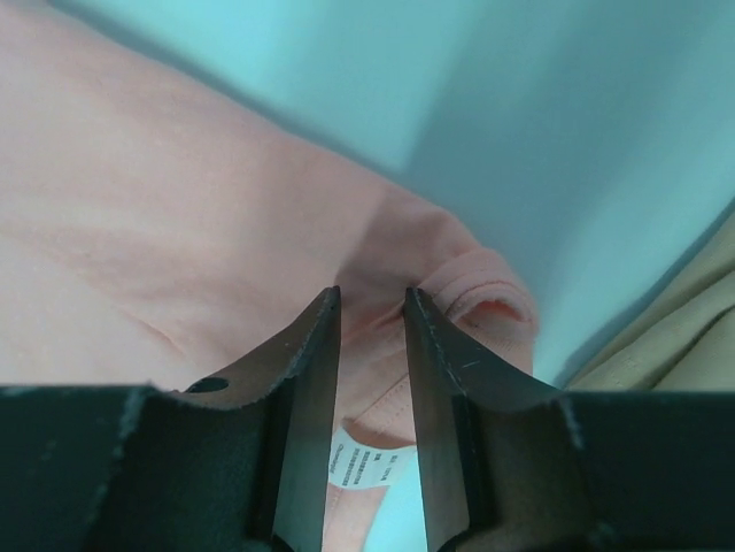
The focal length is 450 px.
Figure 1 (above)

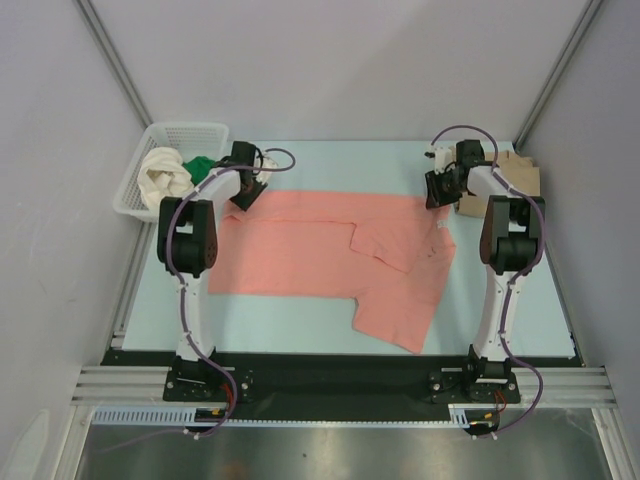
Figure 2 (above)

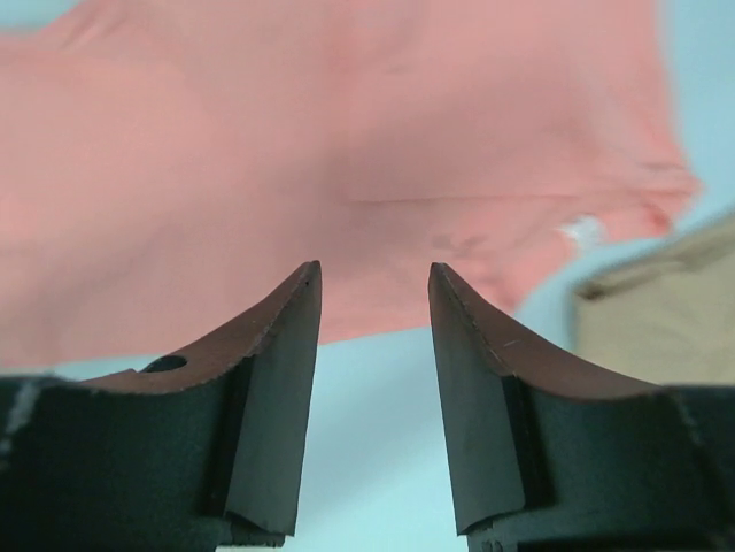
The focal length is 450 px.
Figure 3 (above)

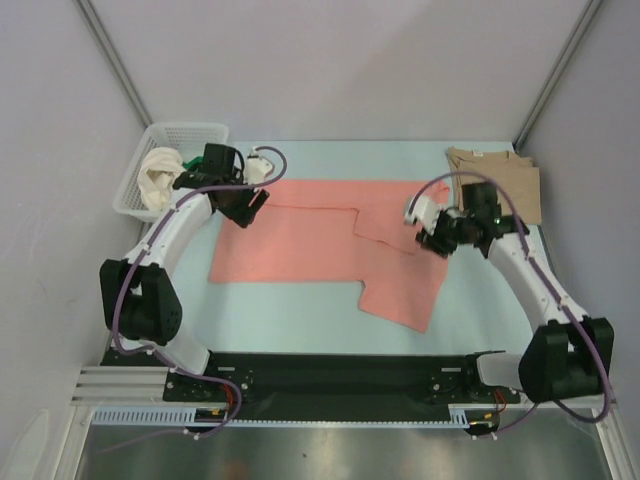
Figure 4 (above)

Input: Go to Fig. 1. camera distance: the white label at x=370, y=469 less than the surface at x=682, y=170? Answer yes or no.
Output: no
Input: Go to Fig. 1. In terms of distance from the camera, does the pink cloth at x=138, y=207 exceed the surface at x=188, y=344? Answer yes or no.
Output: no
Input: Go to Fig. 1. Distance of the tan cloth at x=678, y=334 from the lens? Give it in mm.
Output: The tan cloth at x=678, y=334 sits about 128 mm away.
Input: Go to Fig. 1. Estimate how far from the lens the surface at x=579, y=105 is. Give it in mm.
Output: Around 119 mm.
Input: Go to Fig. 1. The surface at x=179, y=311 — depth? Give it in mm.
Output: Looks like 168 mm.
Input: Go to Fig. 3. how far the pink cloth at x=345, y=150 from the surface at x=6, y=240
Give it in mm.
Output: Best guess: 198 mm.
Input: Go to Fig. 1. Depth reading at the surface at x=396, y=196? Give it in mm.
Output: It's roughly 140 mm from the lens.
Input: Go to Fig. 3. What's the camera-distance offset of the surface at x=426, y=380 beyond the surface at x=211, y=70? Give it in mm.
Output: It's 74 mm farther away.
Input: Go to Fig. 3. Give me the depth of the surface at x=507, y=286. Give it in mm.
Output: Depth: 326 mm.
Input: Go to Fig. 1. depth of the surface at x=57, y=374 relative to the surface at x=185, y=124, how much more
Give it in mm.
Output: 43 mm.
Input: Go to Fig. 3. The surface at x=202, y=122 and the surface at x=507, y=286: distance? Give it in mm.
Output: 229 mm
